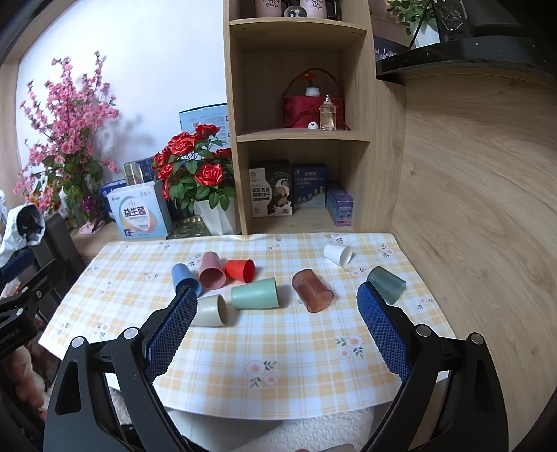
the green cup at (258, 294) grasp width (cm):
6
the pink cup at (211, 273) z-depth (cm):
58
